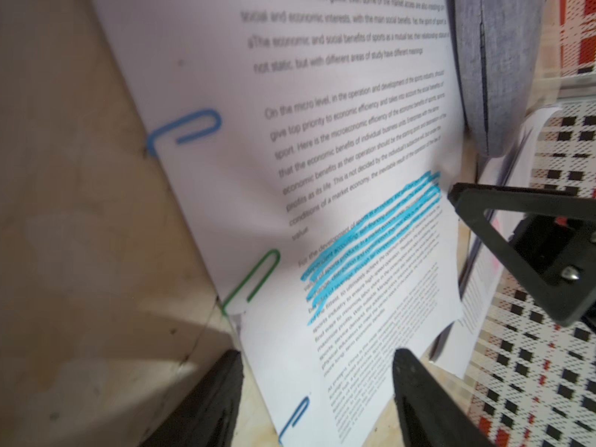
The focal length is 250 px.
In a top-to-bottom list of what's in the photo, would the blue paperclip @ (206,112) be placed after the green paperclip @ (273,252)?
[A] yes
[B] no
B
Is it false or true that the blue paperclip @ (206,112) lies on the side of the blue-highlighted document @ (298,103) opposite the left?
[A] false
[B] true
A
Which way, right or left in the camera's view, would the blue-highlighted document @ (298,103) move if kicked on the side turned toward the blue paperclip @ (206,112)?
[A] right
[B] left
A
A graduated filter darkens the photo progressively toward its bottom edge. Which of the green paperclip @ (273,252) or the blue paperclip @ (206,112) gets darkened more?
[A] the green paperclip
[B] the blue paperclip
A
